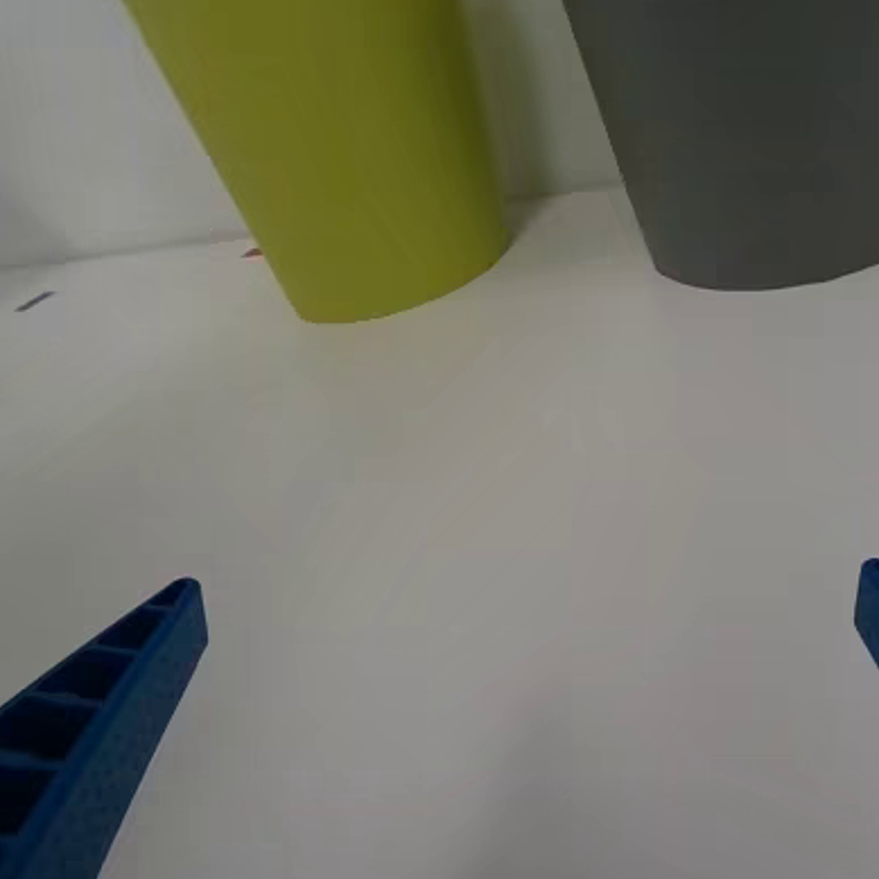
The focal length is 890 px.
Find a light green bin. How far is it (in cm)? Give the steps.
Pixel: (346, 123)
Opposite edges: (207, 152), (477, 70)
Span in the image = √((477 - 207)² + (152 - 70)²) = 282 px
Physical span ≈ 16.9 cm
Depth = focal length × physical span / span in the image = 890 × 16.9 / 282 = 53.3 cm
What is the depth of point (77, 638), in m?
0.344
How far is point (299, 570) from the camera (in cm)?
34.4
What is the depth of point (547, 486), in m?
0.348
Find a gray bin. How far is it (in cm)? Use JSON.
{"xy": [762, 21], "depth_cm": 37.4}
